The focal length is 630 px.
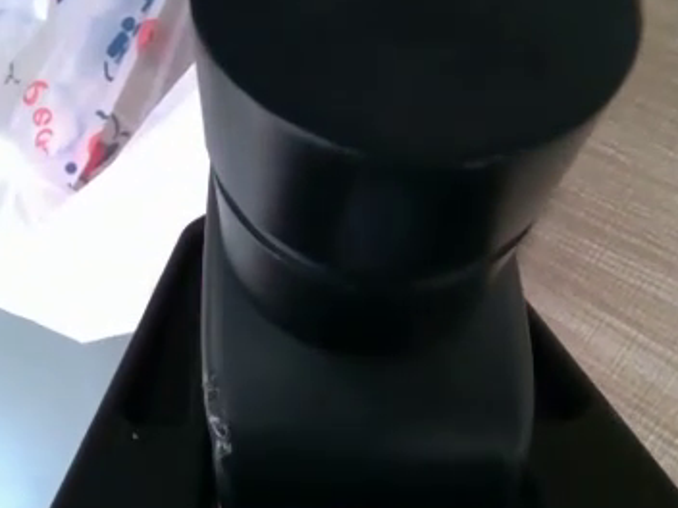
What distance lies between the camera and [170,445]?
78mm

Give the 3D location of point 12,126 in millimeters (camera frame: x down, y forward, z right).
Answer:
(-74, 343, -187)

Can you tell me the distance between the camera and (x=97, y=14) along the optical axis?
361 mm

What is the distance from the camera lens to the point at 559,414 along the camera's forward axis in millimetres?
89

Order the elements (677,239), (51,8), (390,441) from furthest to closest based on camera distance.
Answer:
(51,8) → (677,239) → (390,441)

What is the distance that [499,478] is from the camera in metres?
0.07

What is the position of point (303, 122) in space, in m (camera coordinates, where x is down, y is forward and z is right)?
(-0.010, 0.046, -0.003)

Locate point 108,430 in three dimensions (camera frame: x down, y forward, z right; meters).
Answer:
(0.023, 0.079, -0.030)

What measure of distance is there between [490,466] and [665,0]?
0.27m

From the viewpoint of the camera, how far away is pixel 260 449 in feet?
0.23

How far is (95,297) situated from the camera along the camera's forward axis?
31.7 centimetres

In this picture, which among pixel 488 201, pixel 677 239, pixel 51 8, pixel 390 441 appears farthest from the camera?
pixel 51 8

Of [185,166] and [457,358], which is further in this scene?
[185,166]

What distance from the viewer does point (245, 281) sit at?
0.07 m

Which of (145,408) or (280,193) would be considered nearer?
(280,193)

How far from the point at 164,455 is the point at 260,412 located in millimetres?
16

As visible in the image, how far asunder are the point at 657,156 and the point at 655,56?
1.70 inches

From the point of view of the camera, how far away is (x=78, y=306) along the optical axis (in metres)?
0.33

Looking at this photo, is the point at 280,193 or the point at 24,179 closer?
the point at 280,193

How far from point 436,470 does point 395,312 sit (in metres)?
0.02

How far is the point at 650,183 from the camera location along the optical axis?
0.896 feet
